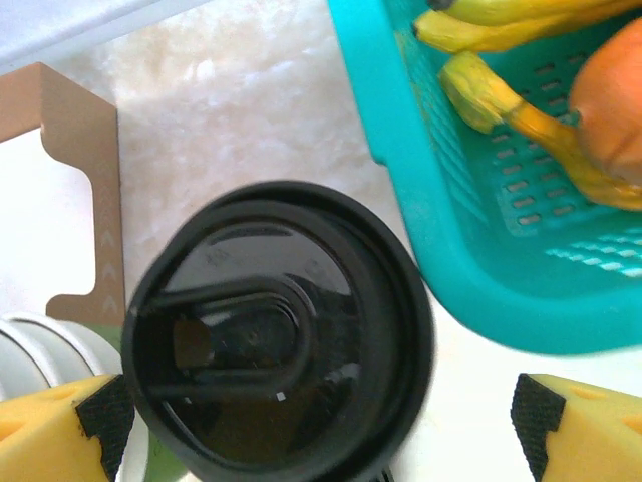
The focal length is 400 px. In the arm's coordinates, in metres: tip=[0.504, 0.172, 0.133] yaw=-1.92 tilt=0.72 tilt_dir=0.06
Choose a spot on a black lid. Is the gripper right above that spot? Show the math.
Black lid: at (266, 358)
Spot straight below the gripper: (323, 394)
Error right in the image ≈ -0.015 m
Error up in the image ≈ 0.008 m
Image right, in the arm's axes = (cos(yaw), sin(yaw)) = (cos(-1.92), sin(-1.92)) = (-0.342, -0.940)
Image up, in the arm's axes = (-sin(yaw), cos(yaw)) = (0.940, -0.342)
Move = error right · image right + error up · image up = -0.015 · (-0.342, -0.940) + 0.008 · (0.940, -0.342) = (0.013, 0.011) m
Target = tip + move = (0.504, 0.172) + (0.013, 0.011) = (0.517, 0.183) m
Distance to move = √(0.013² + 0.011²) = 0.017 m
Lined up (within 0.02 m)? 0.017 < 0.02, so yes
